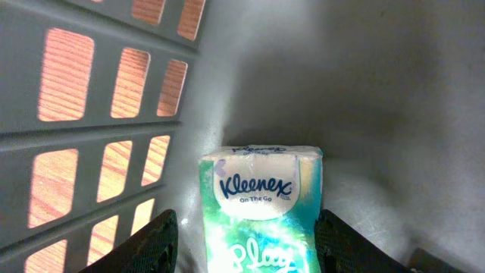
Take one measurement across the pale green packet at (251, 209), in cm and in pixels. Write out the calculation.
Actual span ≈ 4.5 cm
Edge pixels: (203, 209), (319, 209)
Apparent span = 319 - 203 = 116 px
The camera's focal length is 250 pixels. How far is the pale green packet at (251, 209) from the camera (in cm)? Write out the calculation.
Distance from the camera = focal length · actual span / apparent span = 250 · 4.5 / 116 = 9.7 cm
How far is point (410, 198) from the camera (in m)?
0.110
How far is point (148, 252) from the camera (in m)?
0.072
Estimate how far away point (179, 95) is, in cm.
12.1
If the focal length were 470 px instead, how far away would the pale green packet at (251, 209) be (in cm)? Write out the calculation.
Distance from the camera = focal length · actual span / apparent span = 470 · 4.5 / 116 = 18.2 cm
